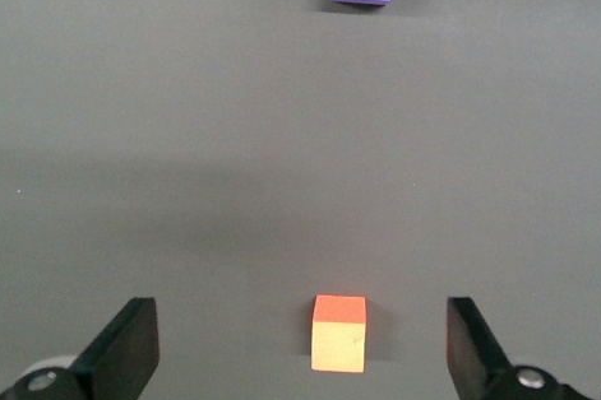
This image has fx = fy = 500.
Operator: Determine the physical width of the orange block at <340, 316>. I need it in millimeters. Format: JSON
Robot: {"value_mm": 58}
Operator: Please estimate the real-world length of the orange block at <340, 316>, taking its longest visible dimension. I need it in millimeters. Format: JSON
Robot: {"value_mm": 84}
